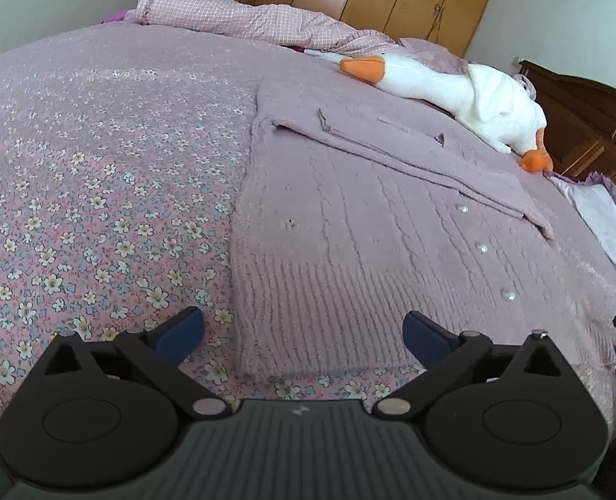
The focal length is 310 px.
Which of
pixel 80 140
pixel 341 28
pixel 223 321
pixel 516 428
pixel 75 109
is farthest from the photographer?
pixel 341 28

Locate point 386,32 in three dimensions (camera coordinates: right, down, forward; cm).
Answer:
(71.2, -192.3, 224.1)

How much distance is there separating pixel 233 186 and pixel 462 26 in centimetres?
316.0

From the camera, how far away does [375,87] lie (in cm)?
77.2

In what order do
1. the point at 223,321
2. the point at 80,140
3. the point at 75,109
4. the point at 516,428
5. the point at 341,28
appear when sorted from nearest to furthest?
the point at 516,428, the point at 223,321, the point at 80,140, the point at 75,109, the point at 341,28

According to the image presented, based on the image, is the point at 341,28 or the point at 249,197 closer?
the point at 249,197

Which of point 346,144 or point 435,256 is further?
point 346,144

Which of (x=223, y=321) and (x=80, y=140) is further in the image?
(x=80, y=140)

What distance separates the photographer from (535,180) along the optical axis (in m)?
0.74

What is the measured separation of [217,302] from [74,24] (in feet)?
8.55

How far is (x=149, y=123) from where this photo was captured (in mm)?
261

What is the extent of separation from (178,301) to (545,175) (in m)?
1.30

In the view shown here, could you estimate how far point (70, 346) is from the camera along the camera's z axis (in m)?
0.07

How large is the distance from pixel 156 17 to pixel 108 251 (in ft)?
3.05

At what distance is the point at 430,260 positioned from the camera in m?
0.24

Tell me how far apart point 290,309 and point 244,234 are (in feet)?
0.19

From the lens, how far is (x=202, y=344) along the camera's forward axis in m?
0.14

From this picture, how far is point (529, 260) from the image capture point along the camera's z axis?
317 millimetres

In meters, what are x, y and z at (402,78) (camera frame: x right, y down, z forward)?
(0.265, -0.473, 0.748)

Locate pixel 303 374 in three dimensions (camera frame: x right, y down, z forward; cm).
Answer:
(-0.2, 6.0, 14.3)

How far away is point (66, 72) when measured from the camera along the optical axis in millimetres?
303

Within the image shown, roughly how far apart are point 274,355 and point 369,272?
0.09 metres

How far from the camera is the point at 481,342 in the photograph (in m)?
0.09
